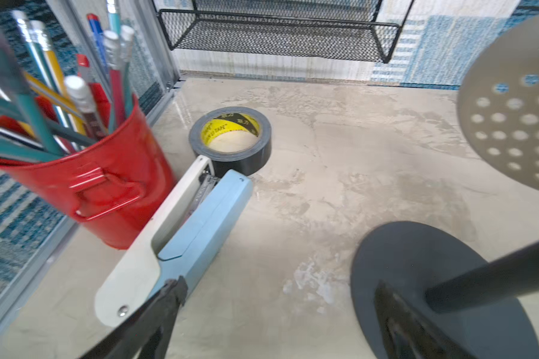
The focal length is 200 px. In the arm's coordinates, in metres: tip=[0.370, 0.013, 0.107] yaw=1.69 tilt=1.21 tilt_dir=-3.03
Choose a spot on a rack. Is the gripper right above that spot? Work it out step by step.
Rack: pixel (336, 26)
Spot straight below the gripper: (277, 321)
Offset right in the picture: about 0.084 m
Offset up in the picture: about 0.306 m
Picture right, in the arm's axes = (cos(yaw), sin(yaw)) = (cos(1.69), sin(1.69)) = (-0.119, 0.993)
Picture up, in the arm's axes = (-sin(yaw), cos(yaw)) = (-0.993, -0.119)
Move = offset right * picture right + offset up * picture up = 0.084 * (-0.119, 0.993) + 0.306 * (-0.993, -0.119) = (-0.314, 0.047) m
Goal = tip + move = (0.370, 0.013) + (-0.314, 0.047) = (0.056, 0.060) m
Length of the move = sqrt((-0.314)^2 + 0.047^2) = 0.317 m
Lined up (within 0.02 m)? 0.317 >= 0.02, so no
